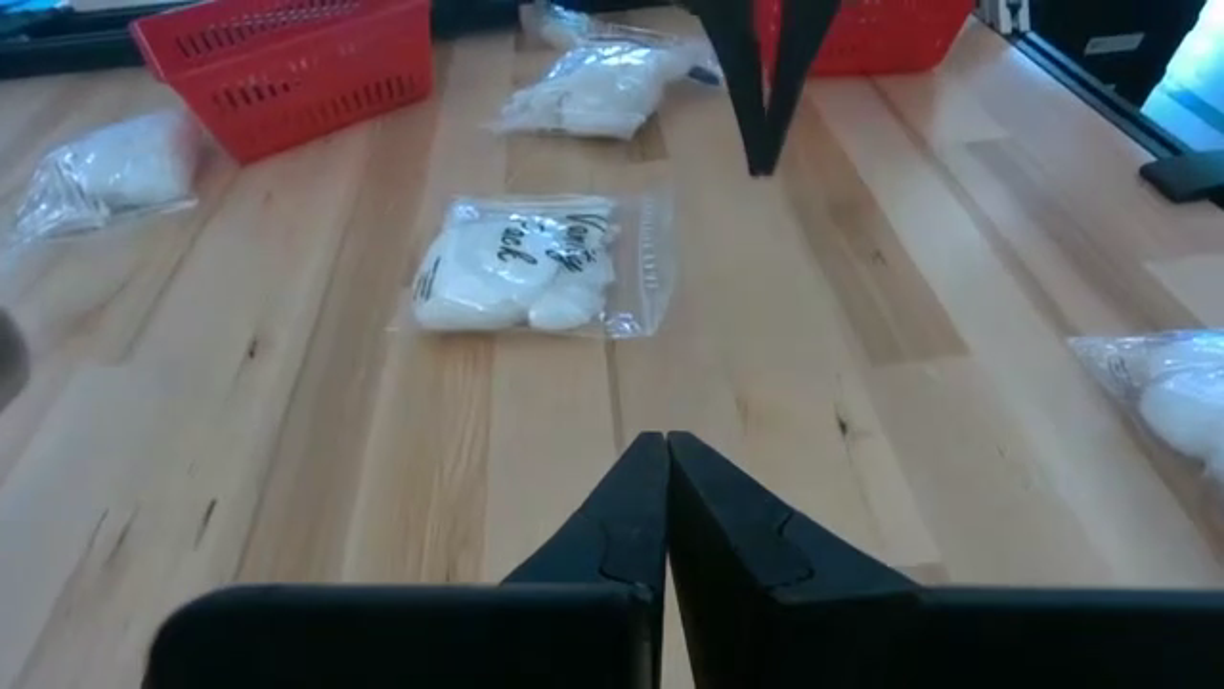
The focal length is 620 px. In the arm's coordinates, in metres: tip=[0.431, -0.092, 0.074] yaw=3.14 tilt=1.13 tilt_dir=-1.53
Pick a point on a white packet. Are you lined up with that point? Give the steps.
White packet: at (549, 265)
Going straight down, the gripper lands at: (682, 636)
Error right in the image ≈ -0.042 m
Error up in the image ≈ 0.137 m
Image right, in the arm's axes = (cos(yaw), sin(yaw)) = (cos(3.14), sin(3.14)) = (-1.000, 0.002)
Image up, in the arm's axes = (-sin(yaw), cos(yaw)) = (-0.002, -1.000)
Move = error right × image right + error up × image up = -0.042 × (-1.000, 0.002) + 0.137 × (-0.002, -1.000) = (0.042, -0.137) m
Target = tip + move = (0.431, -0.092) + (0.042, -0.137) = (0.473, -0.229) m
Distance to move = √(0.042² + (-0.137)²) = 0.143 m
Lined up (within 0.02 m)? 0.143 ≥ 0.02, so no
